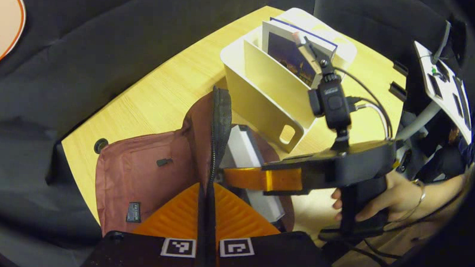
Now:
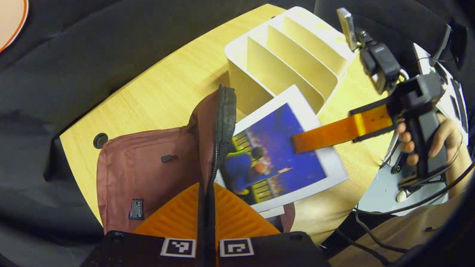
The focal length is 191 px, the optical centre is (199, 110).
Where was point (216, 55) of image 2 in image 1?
[214, 59]
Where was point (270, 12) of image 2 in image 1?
[268, 14]
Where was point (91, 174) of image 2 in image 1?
[91, 179]
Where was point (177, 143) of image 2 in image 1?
[172, 147]
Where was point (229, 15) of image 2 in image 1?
[228, 18]
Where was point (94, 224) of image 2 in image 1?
[94, 227]
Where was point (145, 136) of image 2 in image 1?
[143, 141]
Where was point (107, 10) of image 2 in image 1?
[104, 17]
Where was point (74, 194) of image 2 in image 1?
[75, 198]
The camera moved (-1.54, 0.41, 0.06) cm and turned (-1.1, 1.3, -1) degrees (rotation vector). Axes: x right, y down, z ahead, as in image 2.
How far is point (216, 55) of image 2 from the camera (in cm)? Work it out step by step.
Same point in image 1: (214, 59)
Lens distortion: too large to triangulate
Depth by eye ≈ 64.0 cm
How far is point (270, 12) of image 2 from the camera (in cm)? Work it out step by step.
Same point in image 1: (268, 14)
Lens distortion: too large to triangulate
Depth by eye ≈ 77.8 cm
